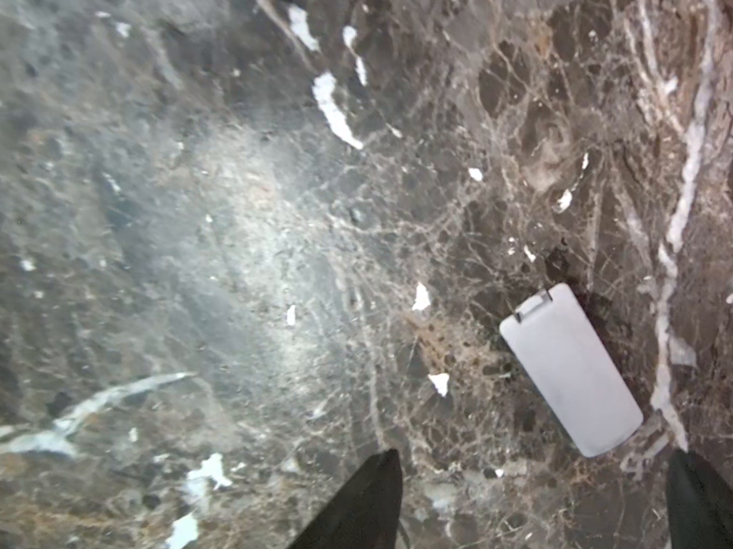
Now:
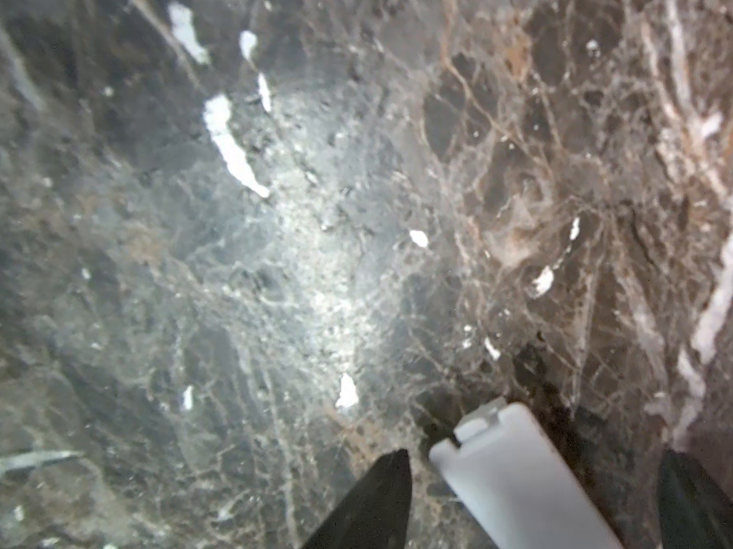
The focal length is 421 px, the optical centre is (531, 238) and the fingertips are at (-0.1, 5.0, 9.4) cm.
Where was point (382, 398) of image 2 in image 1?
[448, 299]
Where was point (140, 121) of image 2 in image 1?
[261, 95]
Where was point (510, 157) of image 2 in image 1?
[540, 112]
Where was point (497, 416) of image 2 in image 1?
[549, 294]
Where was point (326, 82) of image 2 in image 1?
[408, 62]
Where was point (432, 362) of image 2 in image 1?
[485, 268]
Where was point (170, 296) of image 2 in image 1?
[280, 231]
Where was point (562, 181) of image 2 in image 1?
[575, 127]
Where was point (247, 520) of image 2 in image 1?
[338, 414]
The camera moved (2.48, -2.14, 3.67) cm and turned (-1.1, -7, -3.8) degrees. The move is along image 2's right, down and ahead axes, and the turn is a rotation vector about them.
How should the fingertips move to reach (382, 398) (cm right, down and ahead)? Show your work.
Same point in image 1: (448, 299)
Lens distortion: small
Without the rotation = (448, 299) rotated by (1.1, 7, 3.8) degrees = (497, 286)
Shift in x = 497 - 382 = 115 px
Pixels from centre = 497 - 531 = -34 px
Depth = (focal length × move right - pixels from centre × move ahead) / shift = (421 × 2.48 - (-34) × 3.67) / 115 = (1044.08 - (-124.78)) / 115 = 1168.86 / 115 = 10.2 cm
Right of the camera ≈ -3.6 cm
Down from the camera ≈ 3.6 cm
Offset = (right, down, depth) - fingertips = (-3.6, 3.6, 10.2) - (-0.1, 5.0, 9.4) = (-3.5, -1.4, 0.8) cm
Between the fingers? maybe
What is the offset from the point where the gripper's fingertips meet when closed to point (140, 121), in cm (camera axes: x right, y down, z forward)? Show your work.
Same point in image 1: (261, 95)
Lens distortion: small
Without the rotation = (261, 95) rotated by (1.1, 7, 3.8) degrees = (337, 81)
Shift in x = 337 - 140 = 197 px
Pixels from centre = 337 - 531 = -194 px
Depth = (focal length × move right - pixels from centre × move ahead) / shift = (421 × 2.48 - (-194) × 3.67) / 197 = (1044.08 - (-711.98)) / 197 = 1756.06 / 197 = 8.9 cm
Right of the camera ≈ -8.3 cm
Down from the camera ≈ -2.3 cm
Offset = (right, down, depth) - fingertips = (-8.3, -2.3, 8.9) - (-0.1, 5.0, 9.4) = (-8.2, -7.3, -0.5) cm
Between the fingers? no
